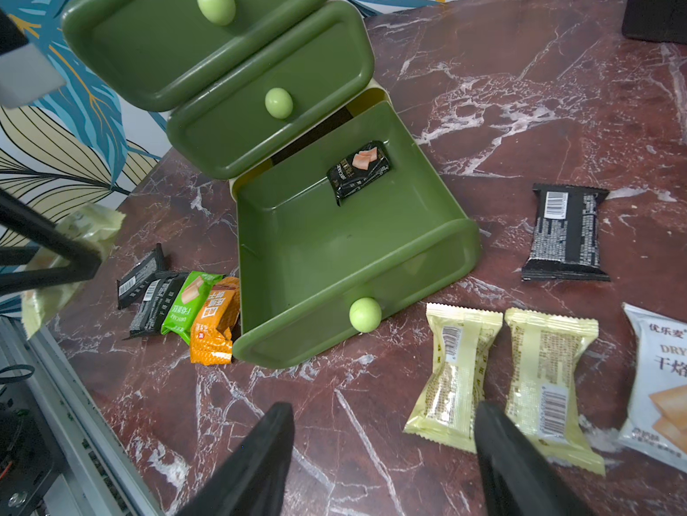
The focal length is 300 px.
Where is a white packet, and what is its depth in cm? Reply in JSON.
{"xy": [683, 425], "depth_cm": 15.2}
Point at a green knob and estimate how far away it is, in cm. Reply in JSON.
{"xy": [279, 100], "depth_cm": 26.4}
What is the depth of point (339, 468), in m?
0.212
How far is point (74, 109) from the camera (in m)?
0.537
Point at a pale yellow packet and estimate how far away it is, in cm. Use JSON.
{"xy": [551, 341], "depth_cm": 18.6}
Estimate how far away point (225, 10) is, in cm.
20.9
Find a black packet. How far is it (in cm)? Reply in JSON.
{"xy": [346, 177], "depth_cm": 32.7}
